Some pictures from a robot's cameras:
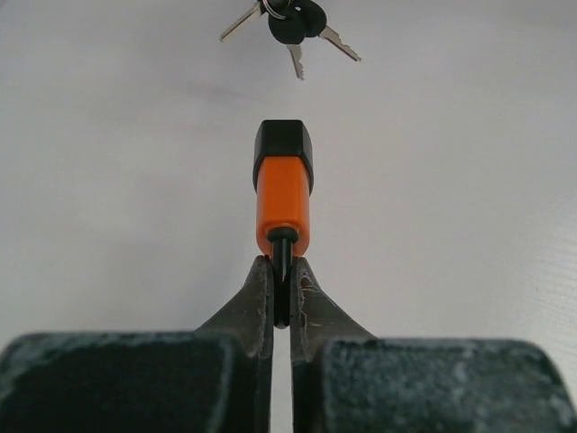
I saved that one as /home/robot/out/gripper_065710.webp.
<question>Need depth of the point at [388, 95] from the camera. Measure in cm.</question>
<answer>32.3cm</answer>
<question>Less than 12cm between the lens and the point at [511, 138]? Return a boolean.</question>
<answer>false</answer>
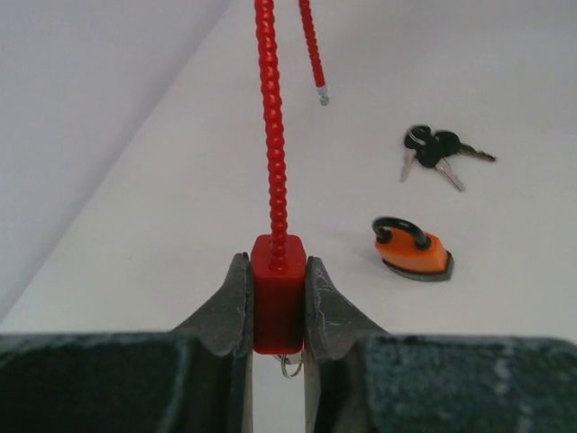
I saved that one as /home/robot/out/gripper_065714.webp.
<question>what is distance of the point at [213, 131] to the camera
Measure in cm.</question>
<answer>49.7cm</answer>
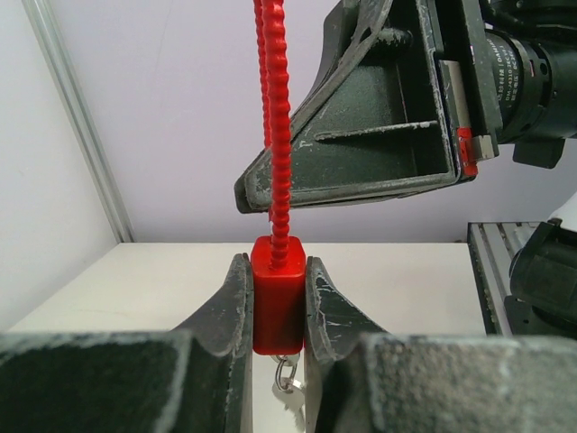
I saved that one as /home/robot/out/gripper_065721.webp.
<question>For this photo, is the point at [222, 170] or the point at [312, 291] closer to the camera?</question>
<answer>the point at [312, 291]</answer>
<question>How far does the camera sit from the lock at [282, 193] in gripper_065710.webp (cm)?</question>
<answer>13.3cm</answer>
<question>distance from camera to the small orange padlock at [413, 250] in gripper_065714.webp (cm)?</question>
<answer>24.6cm</answer>
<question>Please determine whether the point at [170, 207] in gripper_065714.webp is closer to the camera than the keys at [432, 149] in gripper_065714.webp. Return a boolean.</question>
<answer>false</answer>
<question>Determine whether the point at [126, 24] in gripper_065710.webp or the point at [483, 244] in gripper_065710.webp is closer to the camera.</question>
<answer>the point at [483, 244] in gripper_065710.webp</answer>
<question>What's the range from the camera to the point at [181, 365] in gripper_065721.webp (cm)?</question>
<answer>3.9cm</answer>
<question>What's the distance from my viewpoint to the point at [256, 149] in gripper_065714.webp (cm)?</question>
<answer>43.7cm</answer>
